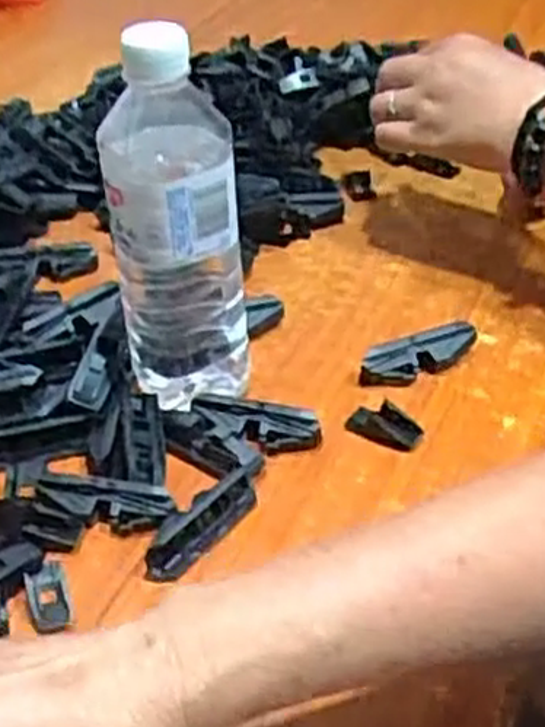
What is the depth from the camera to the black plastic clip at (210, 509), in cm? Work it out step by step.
Edge pixels: (145, 573), (263, 465)
True span across the line of sight ≈ 7.9 cm
Span in the image = √((263 − 145)² + (573 − 465)²) = 160 px
Focal length ≈ 1010 px
Distance = focal length × true span / span in the image = 1010 × 7.9 / 160 = 49.9 cm
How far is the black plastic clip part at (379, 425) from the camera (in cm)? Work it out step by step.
Edge pixels: (355, 409), (420, 440)
True span across the line of sight ≈ 3.9 cm
Span in the image = √((420 − 355)² + (440 − 409)²) = 72 px
Distance = focal length × true span / span in the image = 1010 × 3.9 / 72 = 54.7 cm
